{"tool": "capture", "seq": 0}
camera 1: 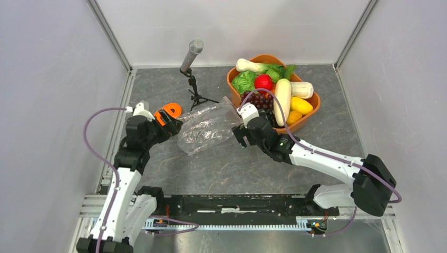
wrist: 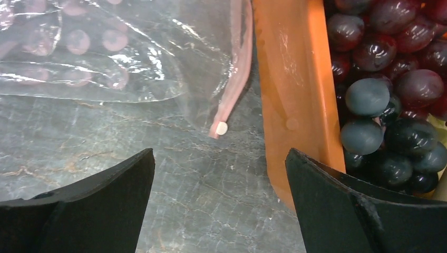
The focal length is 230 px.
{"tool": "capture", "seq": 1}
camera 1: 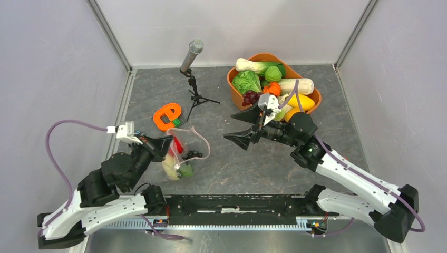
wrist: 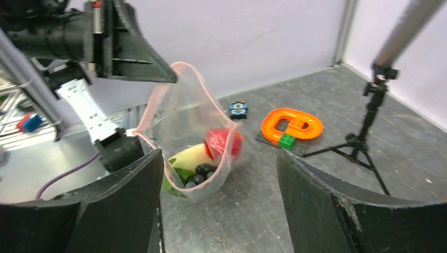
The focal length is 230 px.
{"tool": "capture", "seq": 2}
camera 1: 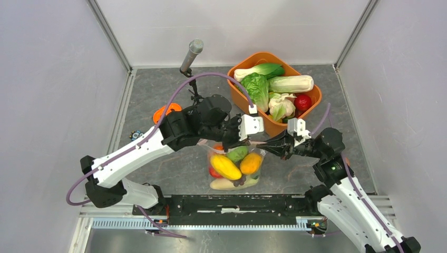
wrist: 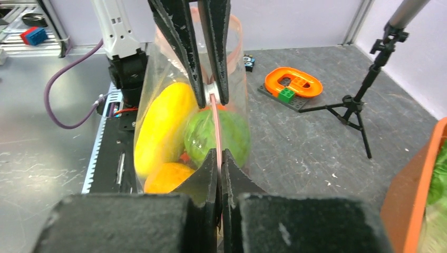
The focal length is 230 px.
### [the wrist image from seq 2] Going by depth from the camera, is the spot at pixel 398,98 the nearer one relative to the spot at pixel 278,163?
no

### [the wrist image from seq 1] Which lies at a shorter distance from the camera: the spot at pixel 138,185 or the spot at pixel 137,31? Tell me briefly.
The spot at pixel 138,185, I think.

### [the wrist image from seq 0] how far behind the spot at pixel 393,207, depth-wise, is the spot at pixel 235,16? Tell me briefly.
Roughly 24 cm farther from the camera.

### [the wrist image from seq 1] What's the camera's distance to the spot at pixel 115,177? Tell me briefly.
Roughly 10 cm.

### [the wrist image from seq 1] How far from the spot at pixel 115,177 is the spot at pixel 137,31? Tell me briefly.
I'd say 25 cm.

